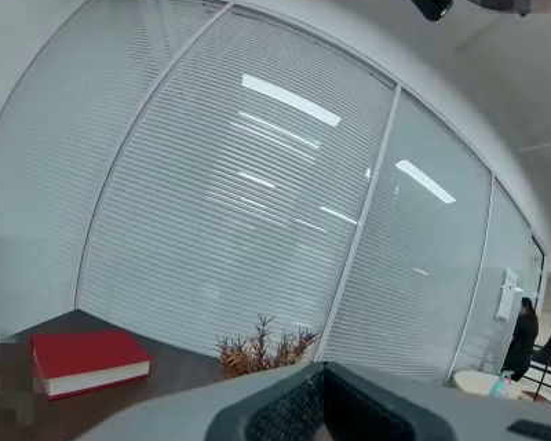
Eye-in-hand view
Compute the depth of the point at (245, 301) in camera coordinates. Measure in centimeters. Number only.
76.8
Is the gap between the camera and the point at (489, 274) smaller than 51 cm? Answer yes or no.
no
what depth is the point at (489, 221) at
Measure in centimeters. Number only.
104.2
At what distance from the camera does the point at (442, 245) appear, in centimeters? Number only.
93.6
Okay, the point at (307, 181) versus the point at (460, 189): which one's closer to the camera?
point at (307, 181)
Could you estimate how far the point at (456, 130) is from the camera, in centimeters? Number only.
104.8
